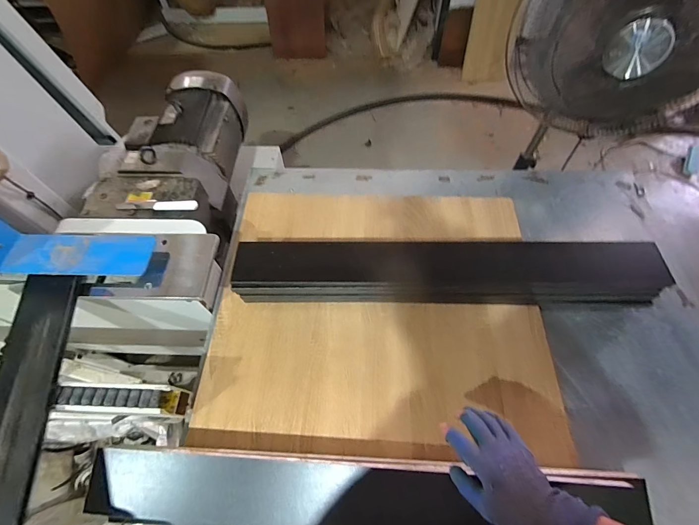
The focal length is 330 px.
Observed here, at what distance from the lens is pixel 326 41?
2377mm

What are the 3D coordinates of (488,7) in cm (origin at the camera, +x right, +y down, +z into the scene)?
(80.5, -148.1, 192.7)

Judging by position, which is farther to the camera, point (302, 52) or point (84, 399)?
point (302, 52)

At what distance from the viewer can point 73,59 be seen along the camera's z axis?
200.3cm

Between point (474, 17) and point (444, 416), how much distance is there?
2.32 metres

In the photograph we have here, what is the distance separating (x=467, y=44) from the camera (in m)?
2.10

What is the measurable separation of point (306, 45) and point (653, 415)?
2611 mm

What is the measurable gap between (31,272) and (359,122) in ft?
5.99

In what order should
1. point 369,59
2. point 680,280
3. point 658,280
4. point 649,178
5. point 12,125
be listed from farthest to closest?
1. point 369,59
2. point 649,178
3. point 12,125
4. point 680,280
5. point 658,280

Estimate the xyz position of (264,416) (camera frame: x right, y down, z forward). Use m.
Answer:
(-0.148, 0.269, 0.580)

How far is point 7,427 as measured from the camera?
467 mm

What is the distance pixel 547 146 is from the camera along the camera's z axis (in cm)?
183.4

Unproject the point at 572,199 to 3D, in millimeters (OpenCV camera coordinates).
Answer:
(557, -157, 829)

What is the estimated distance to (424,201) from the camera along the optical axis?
0.80 metres

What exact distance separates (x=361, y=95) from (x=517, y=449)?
2537 mm

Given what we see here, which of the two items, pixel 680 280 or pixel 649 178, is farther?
pixel 649 178

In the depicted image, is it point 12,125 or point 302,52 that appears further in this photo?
point 302,52

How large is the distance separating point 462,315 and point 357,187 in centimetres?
40.8

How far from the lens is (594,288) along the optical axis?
2.191ft

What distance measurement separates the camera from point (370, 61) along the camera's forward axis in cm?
230.0

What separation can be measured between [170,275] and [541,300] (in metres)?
0.73

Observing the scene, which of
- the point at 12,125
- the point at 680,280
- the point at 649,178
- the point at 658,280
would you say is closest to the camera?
the point at 658,280

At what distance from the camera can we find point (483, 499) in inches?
16.42
